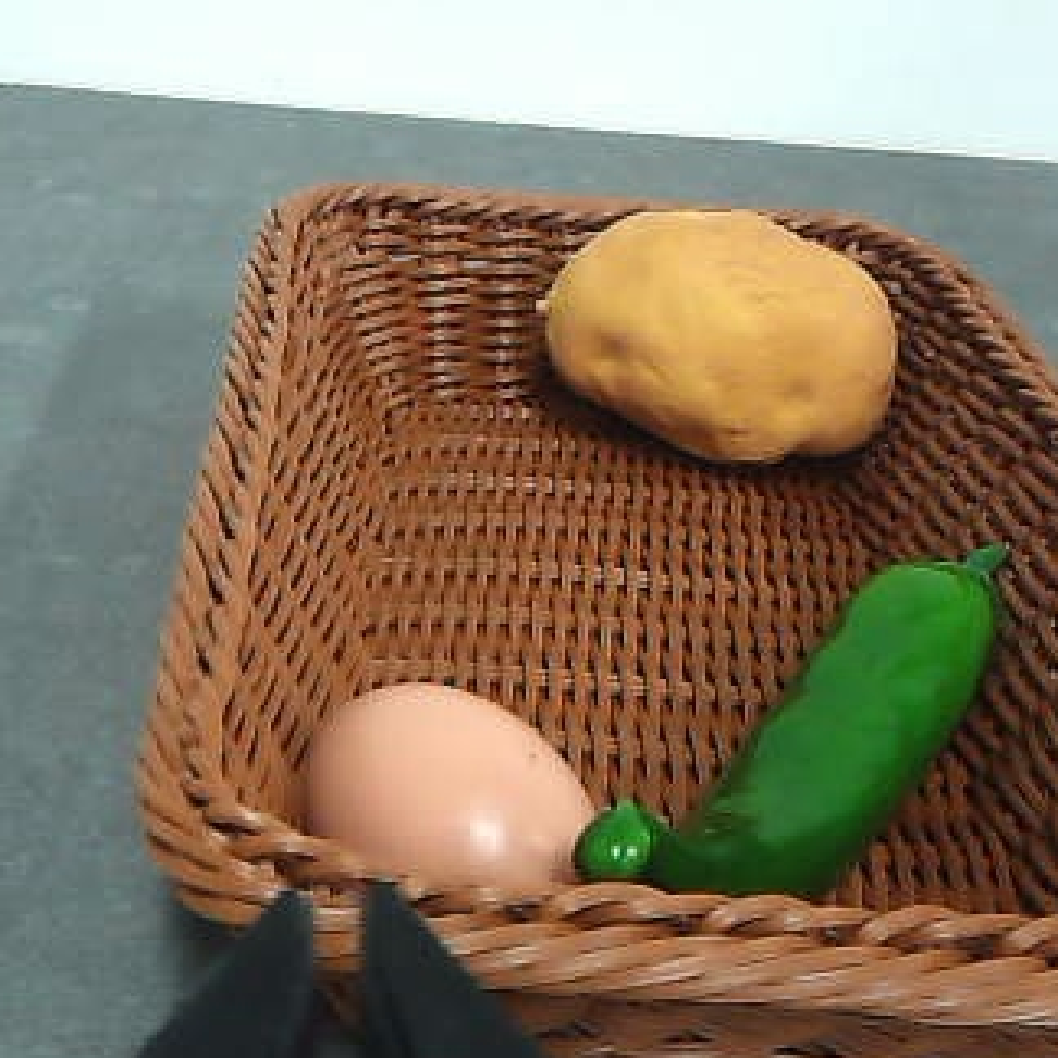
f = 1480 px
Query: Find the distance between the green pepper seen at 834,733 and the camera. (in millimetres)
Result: 281 mm.
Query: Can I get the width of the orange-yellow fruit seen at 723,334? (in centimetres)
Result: 6.4 cm or so.
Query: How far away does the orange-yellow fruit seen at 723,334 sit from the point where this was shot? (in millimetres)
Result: Approximately 374 mm.
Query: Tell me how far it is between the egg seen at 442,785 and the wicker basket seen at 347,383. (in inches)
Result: I get 7.1 in.
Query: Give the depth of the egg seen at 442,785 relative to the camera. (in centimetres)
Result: About 25.1 cm.
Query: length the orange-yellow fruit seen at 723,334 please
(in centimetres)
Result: Around 9.3 cm long.
